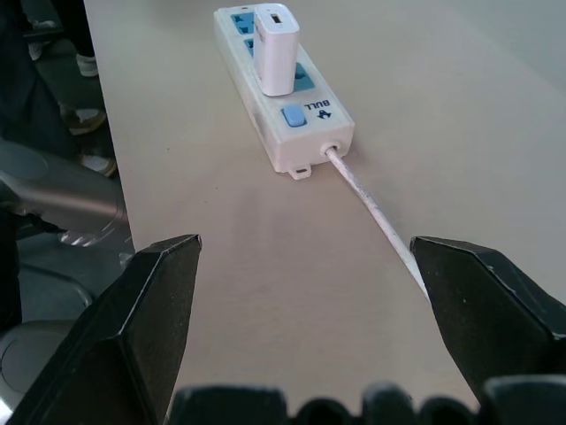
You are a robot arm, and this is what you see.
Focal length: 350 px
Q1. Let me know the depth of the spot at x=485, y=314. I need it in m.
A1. 0.070 m

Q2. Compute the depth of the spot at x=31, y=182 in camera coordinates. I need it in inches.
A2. 15.1 in

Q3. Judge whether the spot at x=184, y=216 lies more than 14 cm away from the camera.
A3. yes

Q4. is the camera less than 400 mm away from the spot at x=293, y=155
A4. yes

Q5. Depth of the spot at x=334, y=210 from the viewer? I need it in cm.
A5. 23.5 cm

